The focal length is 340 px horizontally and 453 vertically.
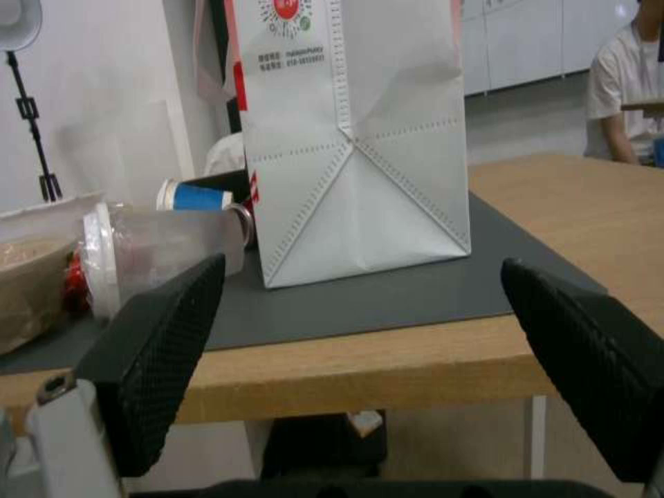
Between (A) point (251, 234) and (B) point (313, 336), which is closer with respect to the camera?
(B) point (313, 336)

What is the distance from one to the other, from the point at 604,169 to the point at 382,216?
15.17 inches

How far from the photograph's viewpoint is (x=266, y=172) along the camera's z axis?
0.301m

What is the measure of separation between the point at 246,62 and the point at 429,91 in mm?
155

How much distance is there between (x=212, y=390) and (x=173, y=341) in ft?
0.428

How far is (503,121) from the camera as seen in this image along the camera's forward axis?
2671 millimetres

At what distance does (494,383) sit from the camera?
173 millimetres

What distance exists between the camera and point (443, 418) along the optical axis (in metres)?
1.253

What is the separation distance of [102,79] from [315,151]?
831 mm

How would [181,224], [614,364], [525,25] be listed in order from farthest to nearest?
[525,25]
[181,224]
[614,364]

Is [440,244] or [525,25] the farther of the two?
[525,25]

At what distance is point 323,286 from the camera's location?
0.299 meters

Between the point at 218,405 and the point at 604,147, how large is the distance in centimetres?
202.3

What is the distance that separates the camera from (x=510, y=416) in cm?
120.6

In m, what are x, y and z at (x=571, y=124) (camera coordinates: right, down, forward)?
(1.880, -0.750, 2.626)

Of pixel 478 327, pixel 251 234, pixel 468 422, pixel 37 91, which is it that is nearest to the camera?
pixel 478 327

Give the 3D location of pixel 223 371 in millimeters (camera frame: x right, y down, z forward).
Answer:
(-70, 57, 212)

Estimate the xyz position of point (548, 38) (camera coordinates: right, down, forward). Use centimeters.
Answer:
(142.7, -105.9, 220.8)

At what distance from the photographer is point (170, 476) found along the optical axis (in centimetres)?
109.0

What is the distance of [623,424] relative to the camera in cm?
7.3

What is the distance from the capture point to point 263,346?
8.96 inches

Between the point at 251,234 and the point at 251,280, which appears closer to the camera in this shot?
the point at 251,280

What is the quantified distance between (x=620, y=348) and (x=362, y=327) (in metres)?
0.155
